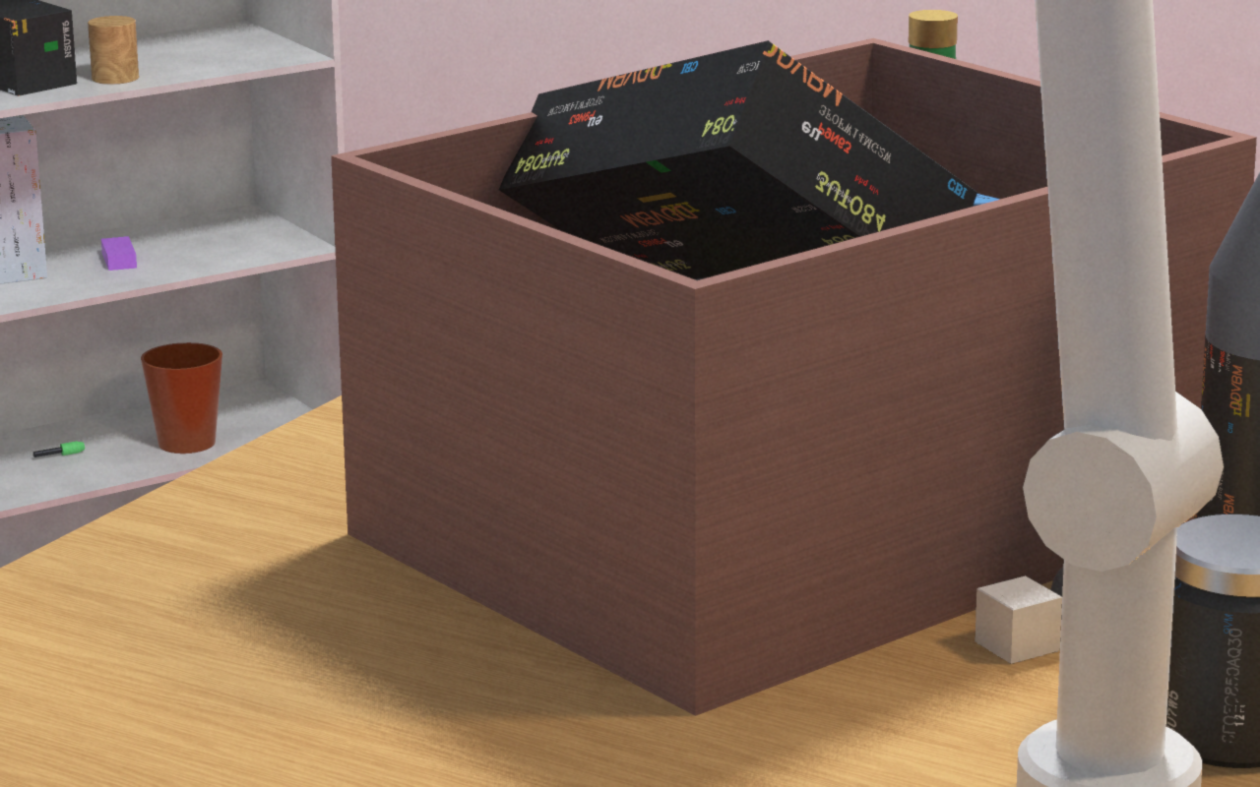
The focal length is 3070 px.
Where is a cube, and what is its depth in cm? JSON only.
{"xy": [1018, 620], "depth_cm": 154.5}
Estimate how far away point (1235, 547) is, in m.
1.430
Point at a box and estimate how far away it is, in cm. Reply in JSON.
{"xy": [722, 164], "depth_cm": 156.2}
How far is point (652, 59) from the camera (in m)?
4.245
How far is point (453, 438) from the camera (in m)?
1.612
